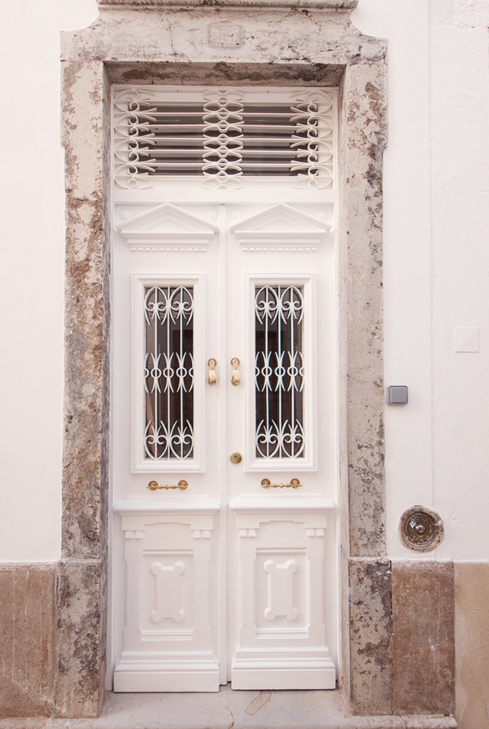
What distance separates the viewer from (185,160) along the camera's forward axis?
9.90ft

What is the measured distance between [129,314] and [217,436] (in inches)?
33.9

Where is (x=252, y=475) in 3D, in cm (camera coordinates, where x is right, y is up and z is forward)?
(4, -64, 290)

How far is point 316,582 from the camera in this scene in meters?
2.85

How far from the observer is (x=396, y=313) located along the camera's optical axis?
276 cm

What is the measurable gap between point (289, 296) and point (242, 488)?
1141mm

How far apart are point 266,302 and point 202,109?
3.89ft

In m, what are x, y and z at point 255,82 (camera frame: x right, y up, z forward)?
(0.06, 1.59, 2.95)

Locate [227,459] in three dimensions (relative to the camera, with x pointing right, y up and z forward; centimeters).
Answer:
(-10, -55, 289)

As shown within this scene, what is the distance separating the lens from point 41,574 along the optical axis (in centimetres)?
254

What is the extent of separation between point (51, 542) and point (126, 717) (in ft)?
3.17

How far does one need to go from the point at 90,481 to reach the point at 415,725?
205 centimetres

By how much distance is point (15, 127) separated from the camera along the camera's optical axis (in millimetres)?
2696

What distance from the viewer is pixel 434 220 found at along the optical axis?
2816mm

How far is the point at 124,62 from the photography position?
2727 mm

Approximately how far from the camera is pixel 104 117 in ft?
9.00

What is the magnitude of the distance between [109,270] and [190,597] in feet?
6.21

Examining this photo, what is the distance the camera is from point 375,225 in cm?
278
